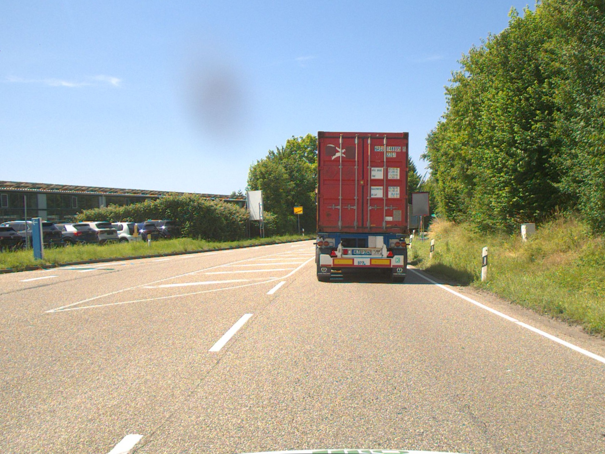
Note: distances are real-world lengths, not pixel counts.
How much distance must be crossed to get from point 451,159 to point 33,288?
28.1 metres

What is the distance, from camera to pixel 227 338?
829 cm

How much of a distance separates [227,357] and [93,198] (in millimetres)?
53297

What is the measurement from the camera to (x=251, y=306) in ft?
37.8

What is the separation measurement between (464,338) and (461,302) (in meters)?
4.12

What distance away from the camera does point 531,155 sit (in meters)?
21.2

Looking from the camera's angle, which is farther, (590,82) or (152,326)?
(590,82)

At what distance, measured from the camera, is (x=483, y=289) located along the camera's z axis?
14895mm

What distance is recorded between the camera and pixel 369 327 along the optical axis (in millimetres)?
9243

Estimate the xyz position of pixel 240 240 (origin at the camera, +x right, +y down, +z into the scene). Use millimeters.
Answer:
(-4811, 1009, 47816)

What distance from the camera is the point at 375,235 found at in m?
19.4

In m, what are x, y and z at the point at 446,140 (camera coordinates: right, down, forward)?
(9.21, -5.22, 38.57)

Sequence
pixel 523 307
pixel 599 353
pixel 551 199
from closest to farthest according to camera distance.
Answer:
pixel 599 353, pixel 523 307, pixel 551 199

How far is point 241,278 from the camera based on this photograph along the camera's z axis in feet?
57.9

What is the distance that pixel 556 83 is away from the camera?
1917cm

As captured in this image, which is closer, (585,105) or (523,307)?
(523,307)

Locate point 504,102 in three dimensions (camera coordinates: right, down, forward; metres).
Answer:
(7.42, -4.34, 22.06)

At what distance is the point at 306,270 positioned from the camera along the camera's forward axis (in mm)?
21021

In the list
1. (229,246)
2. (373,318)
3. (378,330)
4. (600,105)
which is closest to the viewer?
(378,330)

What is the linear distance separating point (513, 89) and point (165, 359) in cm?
1816

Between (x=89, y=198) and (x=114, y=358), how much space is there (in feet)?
175

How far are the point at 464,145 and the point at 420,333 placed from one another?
983 inches

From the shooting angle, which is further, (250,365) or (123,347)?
(123,347)
